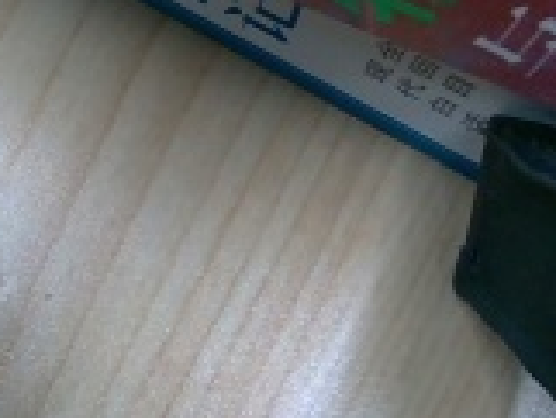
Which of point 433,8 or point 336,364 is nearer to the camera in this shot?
point 433,8

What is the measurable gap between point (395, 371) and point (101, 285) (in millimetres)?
39

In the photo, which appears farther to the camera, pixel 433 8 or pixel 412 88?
pixel 412 88

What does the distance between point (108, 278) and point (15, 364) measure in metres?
0.016

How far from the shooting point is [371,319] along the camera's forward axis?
0.104 metres

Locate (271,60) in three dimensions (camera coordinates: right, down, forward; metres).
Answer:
(-0.001, -0.022, 0.112)

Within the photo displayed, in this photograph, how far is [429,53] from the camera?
81 millimetres

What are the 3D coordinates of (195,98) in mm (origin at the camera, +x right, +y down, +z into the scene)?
(-13, -17, 112)

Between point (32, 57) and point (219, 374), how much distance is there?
0.055 m

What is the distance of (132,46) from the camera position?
113 millimetres

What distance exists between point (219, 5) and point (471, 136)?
1.52 inches

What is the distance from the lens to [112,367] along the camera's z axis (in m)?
0.094

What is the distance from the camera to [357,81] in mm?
107

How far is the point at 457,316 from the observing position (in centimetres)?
10.6

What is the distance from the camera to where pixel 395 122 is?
11.0cm

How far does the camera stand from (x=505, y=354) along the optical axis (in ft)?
0.346

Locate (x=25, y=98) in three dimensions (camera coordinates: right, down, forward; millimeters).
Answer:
(-37, -16, 107)

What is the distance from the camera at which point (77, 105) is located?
4.24 inches

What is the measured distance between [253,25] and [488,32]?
0.040 m

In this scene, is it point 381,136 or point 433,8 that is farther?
point 381,136
